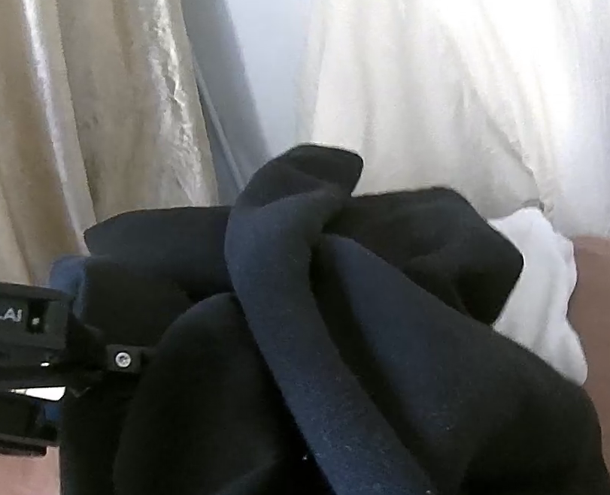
By my estimate, the point at [164, 113] is 112.2 centimetres from the camera.
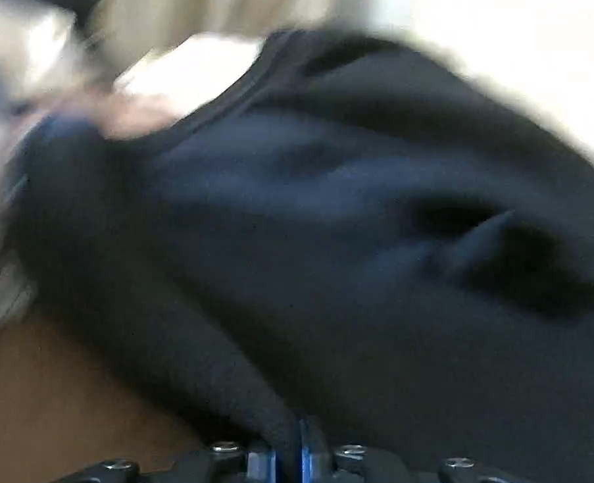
By my estimate, the point at [197, 31] is 93.3 centimetres from the camera.
